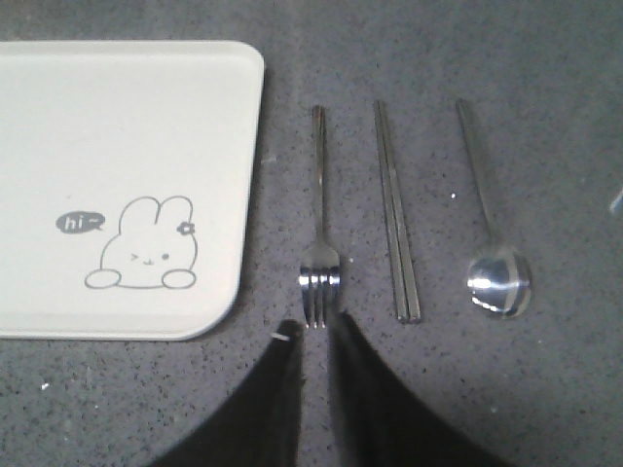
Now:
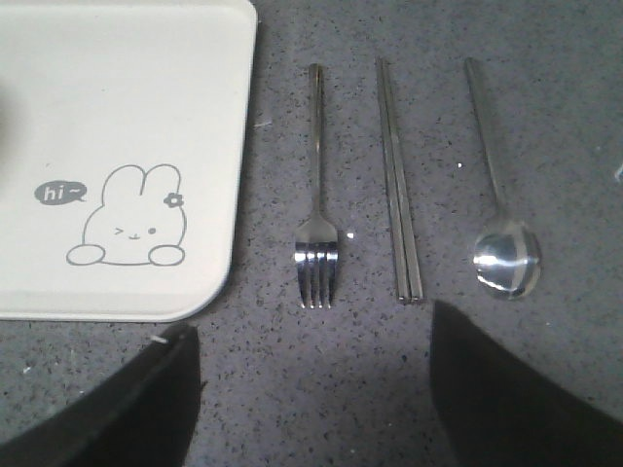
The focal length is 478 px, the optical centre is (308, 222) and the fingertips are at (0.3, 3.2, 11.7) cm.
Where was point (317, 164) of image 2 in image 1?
[320, 196]
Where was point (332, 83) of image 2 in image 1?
[333, 122]
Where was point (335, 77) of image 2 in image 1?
[336, 117]
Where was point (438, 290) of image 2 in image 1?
[435, 310]
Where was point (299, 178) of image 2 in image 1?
[303, 208]
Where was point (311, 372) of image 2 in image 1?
[315, 387]
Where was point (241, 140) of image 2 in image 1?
[249, 174]
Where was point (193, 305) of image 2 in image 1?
[202, 325]
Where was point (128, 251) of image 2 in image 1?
[142, 275]
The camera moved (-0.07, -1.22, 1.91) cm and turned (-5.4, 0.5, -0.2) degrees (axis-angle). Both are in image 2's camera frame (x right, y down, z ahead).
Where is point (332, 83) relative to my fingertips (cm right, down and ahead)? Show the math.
In image 1: (333, 122)
Lens distortion: small
Without the rotation = (333, 122) rotated by (5.4, -0.5, 0.2) degrees = (330, 74)
Shift in y = 74 - 83 = -9 px, too small to triangulate
Depth by eye ≈ 34.3 cm
Right of the camera = (x - centre x) · depth / focal length = (332 - 308) · 34.3 / 478 = 1.7 cm
Down from the camera = (y - centre y) · depth / focal length = (83 - 222) · 34.3 / 478 = -10.0 cm
From the fingertips = (right, down, depth) - fingertips = (1.7, -10.0, 34.3) - (0.3, 3.2, 11.7) = (1.4, -13.2, 22.6) cm
Between the fingers? no
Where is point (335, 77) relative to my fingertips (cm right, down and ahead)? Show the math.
In image 1: (336, 117)
Lens distortion: small
Without the rotation = (336, 117) rotated by (5.4, -0.5, 0.2) degrees = (333, 69)
Shift in y = 69 - 77 = -8 px, too small to triangulate
Depth by eye ≈ 34.6 cm
Right of the camera = (x - centre x) · depth / focal length = (335 - 308) · 34.6 / 478 = 2.0 cm
Down from the camera = (y - centre y) · depth / focal length = (77 - 222) · 34.6 / 478 = -10.5 cm
From the fingertips = (right, down, depth) - fingertips = (2.0, -10.5, 34.6) - (0.3, 3.2, 11.7) = (1.7, -13.7, 22.9) cm
Between the fingers? no
